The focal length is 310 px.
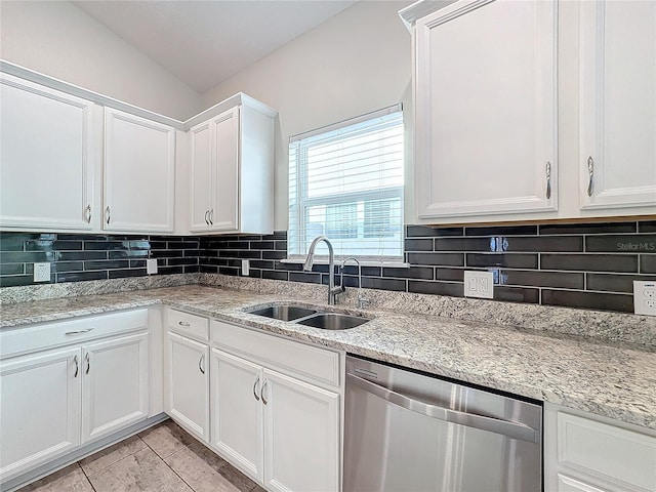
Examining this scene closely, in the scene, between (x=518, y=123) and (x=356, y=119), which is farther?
(x=356, y=119)

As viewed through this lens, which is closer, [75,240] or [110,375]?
[110,375]

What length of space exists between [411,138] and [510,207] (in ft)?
2.49

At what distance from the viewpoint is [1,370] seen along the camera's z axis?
1503 mm

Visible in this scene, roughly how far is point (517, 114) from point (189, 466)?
7.78 ft

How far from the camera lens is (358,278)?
74.8 inches

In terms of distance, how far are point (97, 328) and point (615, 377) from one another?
2373 mm

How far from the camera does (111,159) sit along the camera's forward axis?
2150 mm

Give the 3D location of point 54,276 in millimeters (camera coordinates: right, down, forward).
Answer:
(-1905, 211, 2135)

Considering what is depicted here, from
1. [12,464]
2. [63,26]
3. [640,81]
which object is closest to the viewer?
[640,81]

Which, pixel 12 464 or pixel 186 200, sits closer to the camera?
pixel 12 464

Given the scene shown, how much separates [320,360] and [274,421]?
1.48 feet

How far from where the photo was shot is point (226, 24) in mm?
2188

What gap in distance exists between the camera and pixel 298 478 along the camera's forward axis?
1.35 m

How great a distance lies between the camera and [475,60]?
1.21m

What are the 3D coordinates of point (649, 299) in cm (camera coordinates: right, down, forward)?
(119, 20, 113)

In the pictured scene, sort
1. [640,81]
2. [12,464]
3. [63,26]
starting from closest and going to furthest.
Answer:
[640,81] < [12,464] < [63,26]

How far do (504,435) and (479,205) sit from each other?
0.78 metres

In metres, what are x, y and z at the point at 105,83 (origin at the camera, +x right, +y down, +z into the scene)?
(-1.73, -1.26, 2.38)

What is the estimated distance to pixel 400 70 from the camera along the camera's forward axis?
1.74 meters

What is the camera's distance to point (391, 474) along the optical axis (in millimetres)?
1071

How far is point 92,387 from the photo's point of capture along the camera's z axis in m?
1.80

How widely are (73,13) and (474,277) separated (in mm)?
3219
